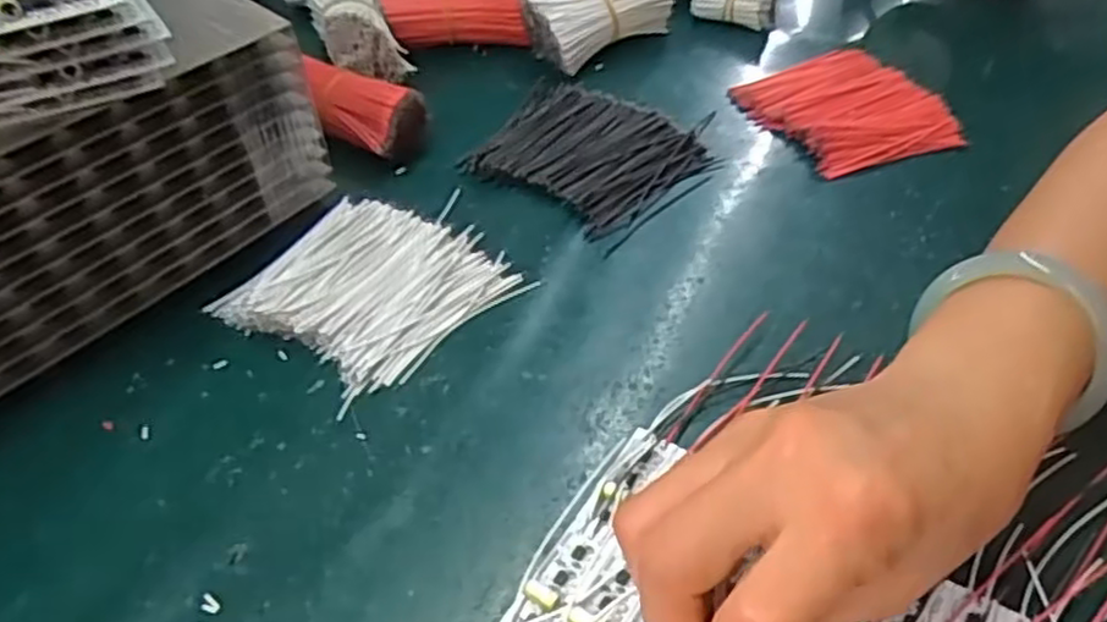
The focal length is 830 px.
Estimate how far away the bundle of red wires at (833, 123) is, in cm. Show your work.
Opposite edges: (729, 90), (964, 144)
True size ≈ 13.4 cm
Size in pixels = √((964 - 729)² + (144 - 90)²) = 241 px
Depth = focal length · true size / size in pixels = 830 · 13.4 / 241 = 46.1 cm
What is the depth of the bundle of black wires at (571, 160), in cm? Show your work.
Opposite edges: (461, 167), (713, 159)
True size ≈ 13.0 cm
Size in pixels = √((713 - 461)² + (167 - 159)²) = 252 px
Depth = focal length · true size / size in pixels = 830 · 13.0 / 252 = 42.8 cm
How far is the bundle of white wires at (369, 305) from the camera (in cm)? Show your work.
Opposite edges: (205, 312), (533, 284)
True size ≈ 14.3 cm
Size in pixels = √((533 - 205)² + (312 - 284)²) = 329 px
Depth = focal length · true size / size in pixels = 830 · 14.3 / 329 = 36.1 cm
